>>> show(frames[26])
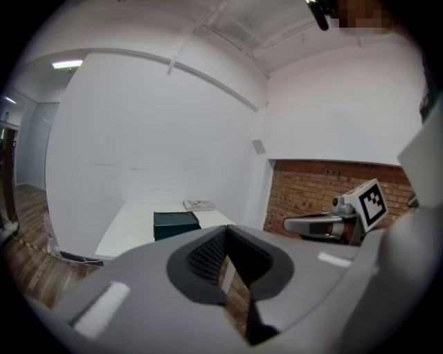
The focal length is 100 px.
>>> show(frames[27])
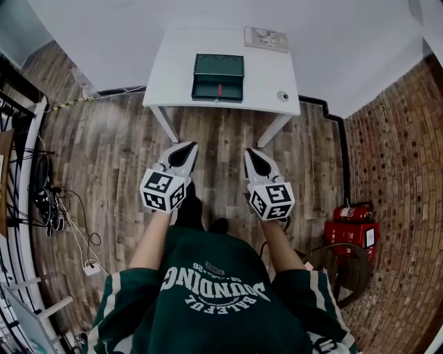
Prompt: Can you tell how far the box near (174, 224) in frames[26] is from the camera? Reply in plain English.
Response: About 18.1 inches from the camera.

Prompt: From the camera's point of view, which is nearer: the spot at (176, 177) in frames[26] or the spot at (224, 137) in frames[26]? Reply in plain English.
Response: The spot at (176, 177) in frames[26].

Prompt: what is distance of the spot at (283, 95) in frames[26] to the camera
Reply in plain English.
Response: It's about 46.0 inches away.

